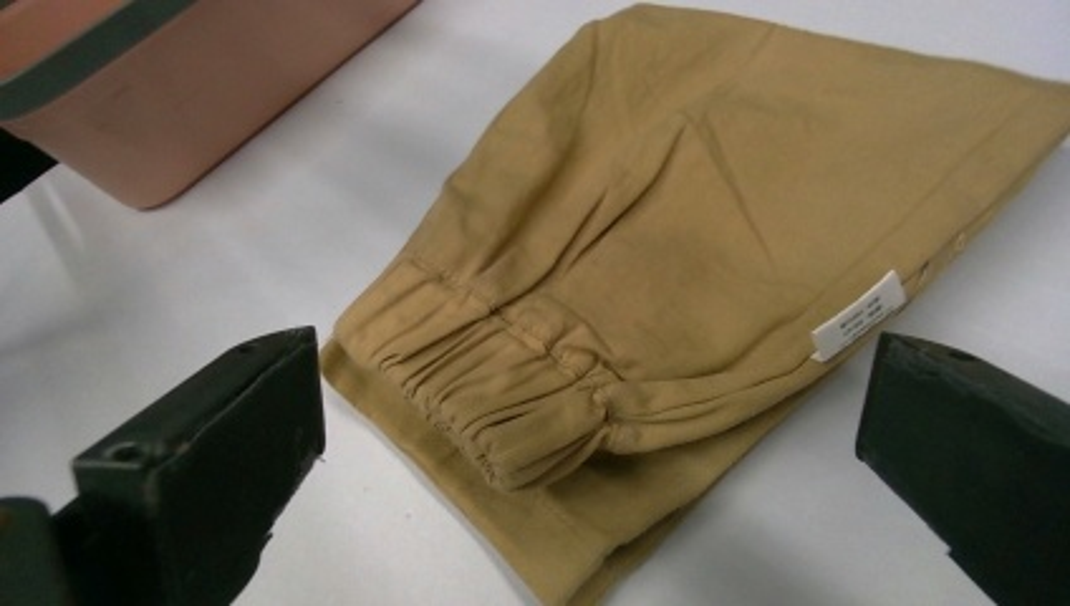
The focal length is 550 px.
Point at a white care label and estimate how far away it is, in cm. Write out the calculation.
Position in the image: (836, 334)
Edge pixels: (815, 351), (899, 286)
Size in the image = sqrt((899 - 815)**2 + (351 - 286)**2) = 106 px
Real size ~ 2.6 cm
Distance from the camera = focal length * real size / size in the image = 550 * 2.6 / 106 = 13.5 cm
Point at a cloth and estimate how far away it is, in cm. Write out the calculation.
Position in the image: (733, 162)
Edge pixels: (426, 473), (869, 45)
Size in the image = sqrt((869 - 426)**2 + (473 - 45)**2) = 616 px
Real size ~ 21.7 cm
Distance from the camera = focal length * real size / size in the image = 550 * 21.7 / 616 = 19.4 cm
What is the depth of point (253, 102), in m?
0.327
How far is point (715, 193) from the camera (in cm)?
18.7
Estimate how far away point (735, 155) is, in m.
0.192
